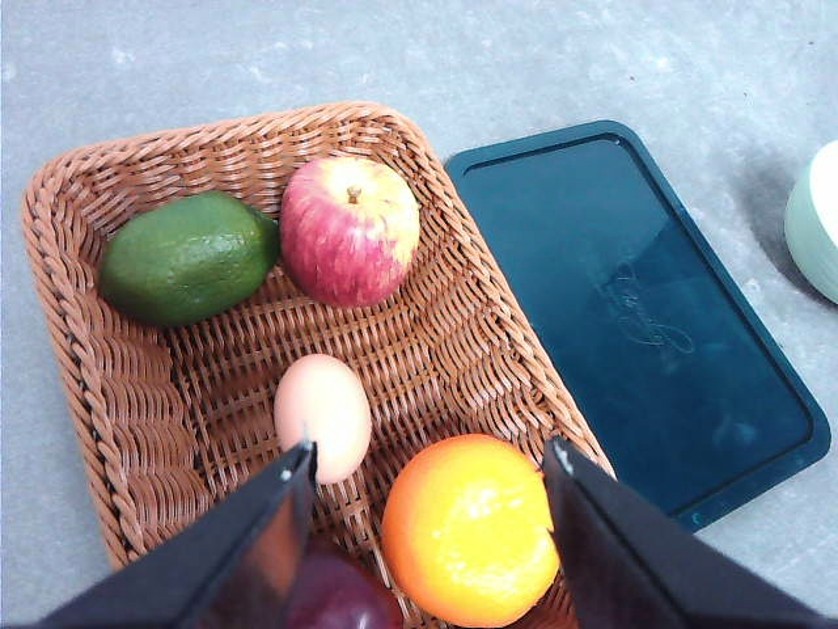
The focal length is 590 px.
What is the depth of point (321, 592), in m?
0.217
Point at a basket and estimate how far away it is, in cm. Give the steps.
Pixel: (173, 409)
Edge pixels: (71, 411), (511, 294)
Size in the image = √((511 − 71)² + (411 − 294)²) = 455 px
Physical size ≈ 19.8 cm
Depth = focal length × physical size / size in the image = 590 × 19.8 / 455 = 25.7 cm
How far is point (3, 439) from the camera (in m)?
0.279
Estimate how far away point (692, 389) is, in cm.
37.2
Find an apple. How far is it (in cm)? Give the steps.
Pixel: (350, 212)
Edge pixels: (348, 157), (348, 305)
Size in the image = 305 − 157 = 148 px
Physical size ≈ 7.5 cm
Depth = focal length × physical size / size in the image = 590 × 7.5 / 148 = 29.9 cm
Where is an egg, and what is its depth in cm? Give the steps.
Pixel: (321, 405)
Edge pixels: (323, 354), (323, 482)
Size in the image = 482 − 354 = 128 px
Physical size ≈ 5.9 cm
Depth = focal length × physical size / size in the image = 590 × 5.9 / 128 = 27.2 cm
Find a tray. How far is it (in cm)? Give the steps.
Pixel: (699, 412)
Edge pixels: (539, 135), (751, 497)
Size in the image = √((751 − 539)² + (497 − 135)²) = 420 px
Physical size ≈ 27.4 cm
Depth = focal length × physical size / size in the image = 590 × 27.4 / 420 = 38.5 cm
